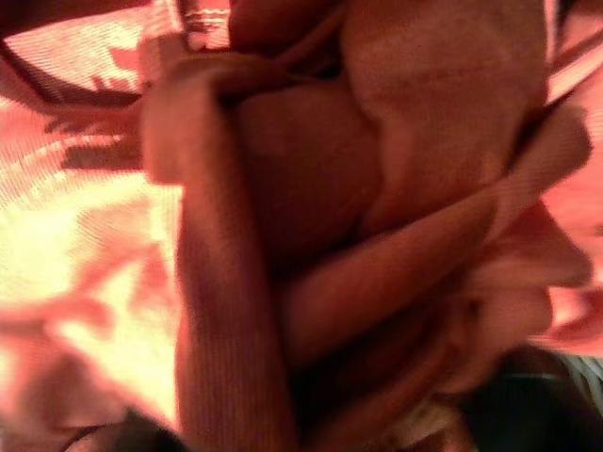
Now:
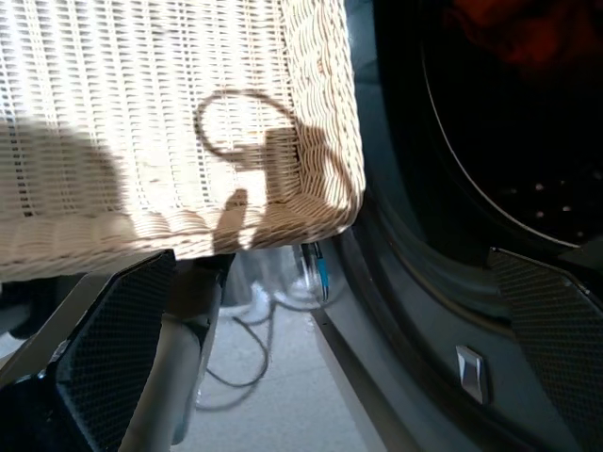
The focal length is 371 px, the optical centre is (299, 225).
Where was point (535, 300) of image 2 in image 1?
on the gripper
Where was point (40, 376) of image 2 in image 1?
on the gripper
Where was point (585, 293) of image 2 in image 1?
on the gripper
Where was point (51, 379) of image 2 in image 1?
on the gripper
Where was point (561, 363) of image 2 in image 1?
on the gripper
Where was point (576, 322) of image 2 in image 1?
on the gripper
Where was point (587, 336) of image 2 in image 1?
on the gripper
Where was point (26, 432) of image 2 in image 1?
on the gripper
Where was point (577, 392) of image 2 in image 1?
on the gripper
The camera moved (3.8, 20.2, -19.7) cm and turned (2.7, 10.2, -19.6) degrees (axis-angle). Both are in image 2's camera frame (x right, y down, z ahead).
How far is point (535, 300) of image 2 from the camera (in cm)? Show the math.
In image 1: it moves with the camera, so can't triangulate
Depth by eye: about 8.5 cm
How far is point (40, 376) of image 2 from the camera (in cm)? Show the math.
In image 1: it moves with the camera, so can't triangulate
Depth by eye: about 5.5 cm
